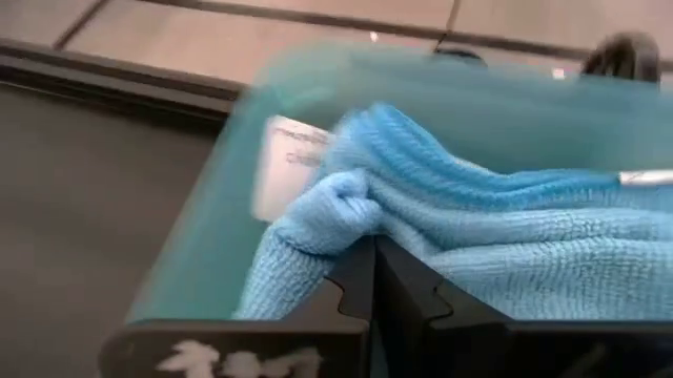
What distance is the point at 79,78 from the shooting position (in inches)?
7.66

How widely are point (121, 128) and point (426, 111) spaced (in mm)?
174

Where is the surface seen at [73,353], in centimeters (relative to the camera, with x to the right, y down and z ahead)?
(-11.1, 6.8, 14.2)

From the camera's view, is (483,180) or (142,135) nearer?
(483,180)

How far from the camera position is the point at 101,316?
0.485 feet

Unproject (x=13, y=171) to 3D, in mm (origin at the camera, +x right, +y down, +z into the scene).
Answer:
(-182, -11, 189)

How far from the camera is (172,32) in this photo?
5.016ft

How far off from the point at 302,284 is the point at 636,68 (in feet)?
0.511

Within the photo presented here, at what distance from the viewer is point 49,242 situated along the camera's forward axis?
16.7 cm

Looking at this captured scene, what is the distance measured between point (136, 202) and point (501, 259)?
0.169 meters

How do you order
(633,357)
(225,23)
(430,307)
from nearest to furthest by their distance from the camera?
1. (633,357)
2. (430,307)
3. (225,23)

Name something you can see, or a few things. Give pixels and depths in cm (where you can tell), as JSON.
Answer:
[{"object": "pale blue towel", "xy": [339, 211], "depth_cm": 9.5}, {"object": "tray", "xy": [205, 247]}]

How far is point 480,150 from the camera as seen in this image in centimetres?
12.4

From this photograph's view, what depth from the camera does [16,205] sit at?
17.9cm

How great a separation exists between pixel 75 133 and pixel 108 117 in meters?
0.021

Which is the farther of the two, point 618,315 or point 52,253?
point 52,253

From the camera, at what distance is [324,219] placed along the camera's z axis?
0.096 metres

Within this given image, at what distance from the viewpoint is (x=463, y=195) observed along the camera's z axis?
0.108 metres
